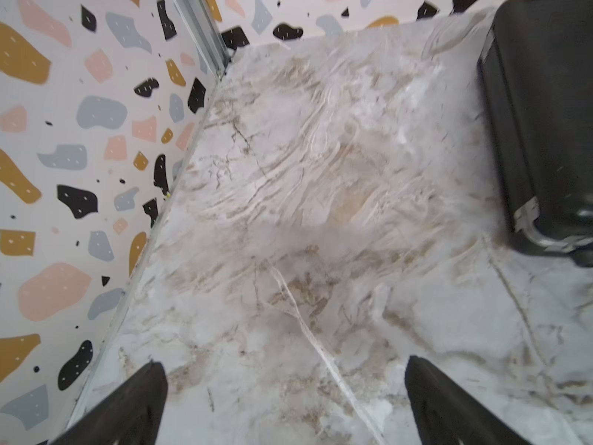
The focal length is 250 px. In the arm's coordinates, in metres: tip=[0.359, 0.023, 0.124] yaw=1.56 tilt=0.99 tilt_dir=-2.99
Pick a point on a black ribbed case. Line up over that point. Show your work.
Black ribbed case: at (570, 127)
Spot straight below the gripper: (322, 374)
Error right in the image: about 0.171 m
Error up in the image: about 0.126 m
Image right, in the arm's axes = (cos(yaw), sin(yaw)) = (cos(1.56), sin(1.56)) = (0.011, 1.000)
Image up, in the arm's axes = (-sin(yaw), cos(yaw)) = (-1.000, 0.011)
Move = error right * image right + error up * image up = 0.171 * (0.011, 1.000) + 0.126 * (-1.000, 0.011) = (-0.124, 0.172) m
Target = tip + move = (0.359, 0.023) + (-0.124, 0.172) = (0.235, 0.195) m
Distance to move = sqrt((-0.124)^2 + 0.172^2) = 0.212 m
Lined up before moving (within 0.02 m)? 0.212 >= 0.02, so no
